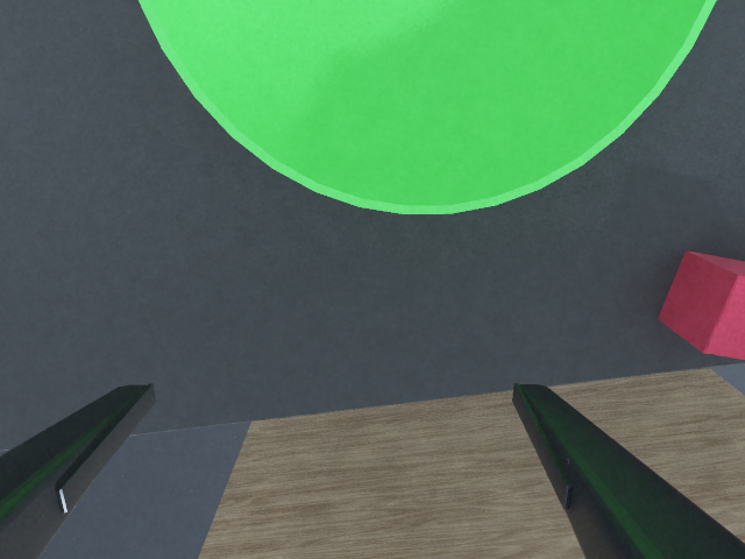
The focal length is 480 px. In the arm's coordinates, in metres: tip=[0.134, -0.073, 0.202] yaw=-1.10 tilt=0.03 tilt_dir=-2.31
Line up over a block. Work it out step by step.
Block: at (735, 308)
Where the gripper would land: (354, 252)
Gap right in the image ≈ 0.151 m
Gap up in the image ≈ -0.012 m
Image right, in the arm's axes = (cos(yaw), sin(yaw)) = (cos(-1.10), sin(-1.10)) = (0.454, -0.891)
Image up, in the arm's axes = (-sin(yaw), cos(yaw)) = (0.891, 0.454)
Move = gap right * image right + gap up * image up = 0.151 * (0.454, -0.891) + (-0.012) * (0.891, 0.454) = (0.058, -0.140) m
New position = tip + move = (0.134, -0.073) + (0.058, -0.140) = (0.192, -0.213) m
Length of the move = sqrt(0.058^2 + (-0.140)^2) = 0.152 m
Lined up already (within 0.02 m)? 0.152 >= 0.02, so no
